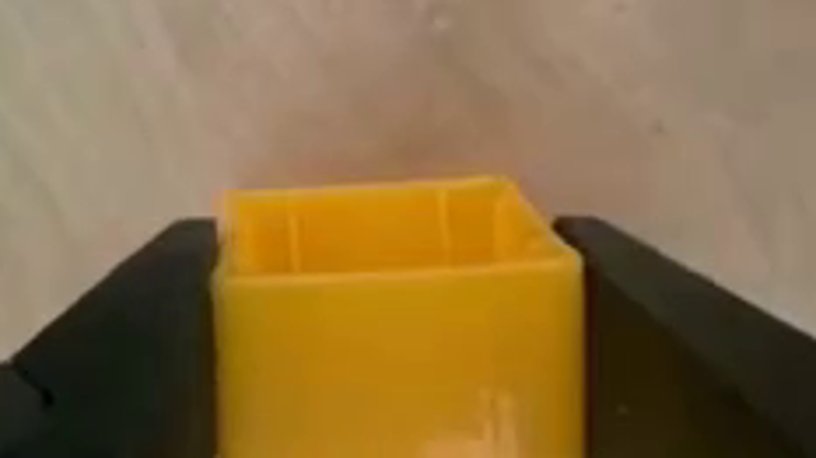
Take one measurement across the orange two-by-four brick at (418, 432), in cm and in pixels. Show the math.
Actual size ≈ 2.9 cm
Opposite edges: (224, 441), (581, 426)
Size in the image = √((581 − 224)² + (441 − 426)²) = 357 px
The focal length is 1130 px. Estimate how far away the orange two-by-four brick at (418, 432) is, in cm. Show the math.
Distance = focal length × actual size ÷ size in the image = 1130 × 2.9 ÷ 357 = 9.2 cm
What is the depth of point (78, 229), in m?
0.123
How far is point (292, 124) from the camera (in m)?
0.121
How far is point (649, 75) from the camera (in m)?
0.119
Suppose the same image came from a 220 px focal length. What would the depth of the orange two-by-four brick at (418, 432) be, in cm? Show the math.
Distance = focal length × actual size ÷ size in the image = 220 × 2.9 ÷ 357 = 1.8 cm
